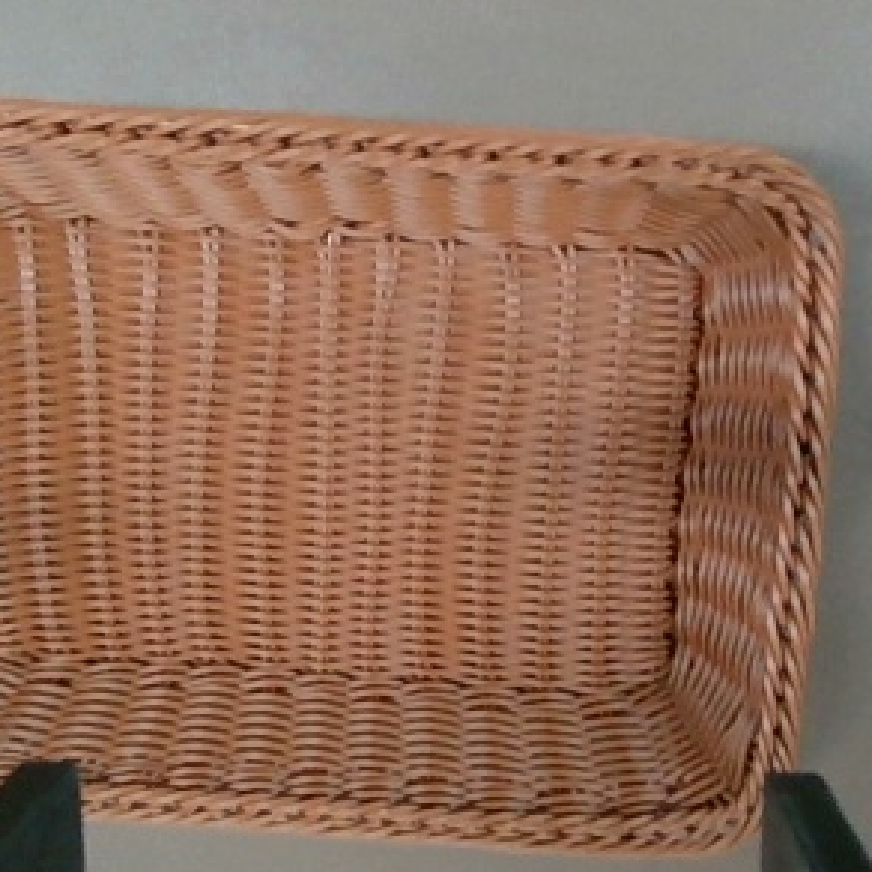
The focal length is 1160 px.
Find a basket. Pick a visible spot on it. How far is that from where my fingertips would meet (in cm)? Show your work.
Where the fingertips would meet: at (423, 836), depth: about 16.4 cm
Basket: at (291, 473), depth: about 44.0 cm
Forward = object depth - fingertip depth = 44.0 - 16.4 = 27.6 cm
Right of the fingertips: about -6.8 cm
Down from the fingertips: about -3.4 cm
Distance = sqrt(forward^2 + right^2 + down^2) = sqrt(27.6^2 + (-6.8)^2 + (-3.4)^2) = 28.6 cm
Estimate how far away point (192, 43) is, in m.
0.416
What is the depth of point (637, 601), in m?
0.447
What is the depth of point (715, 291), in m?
0.420
